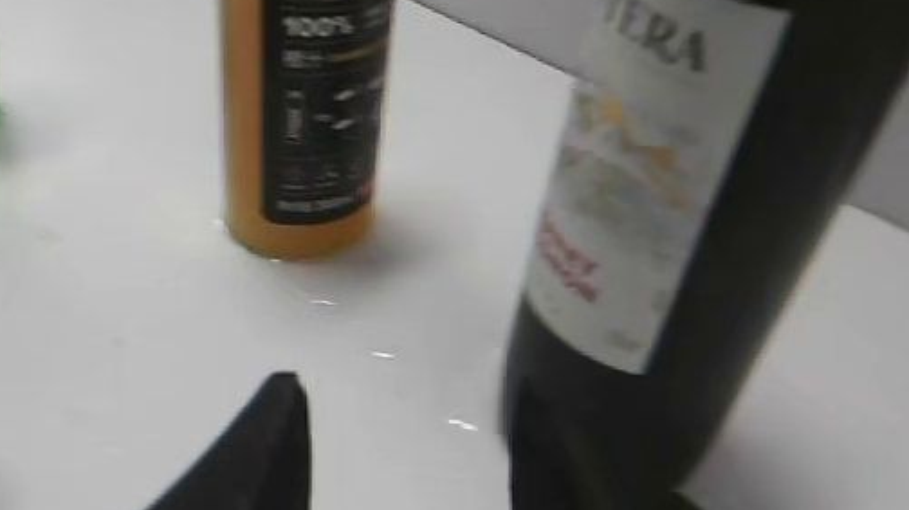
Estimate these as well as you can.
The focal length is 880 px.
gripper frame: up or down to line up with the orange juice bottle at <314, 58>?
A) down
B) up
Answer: B
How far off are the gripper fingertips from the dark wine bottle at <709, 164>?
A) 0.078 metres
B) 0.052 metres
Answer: A
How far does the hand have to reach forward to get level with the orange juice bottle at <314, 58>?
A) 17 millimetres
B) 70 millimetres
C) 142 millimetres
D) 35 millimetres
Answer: C
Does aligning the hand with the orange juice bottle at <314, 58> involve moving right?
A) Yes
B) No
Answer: B
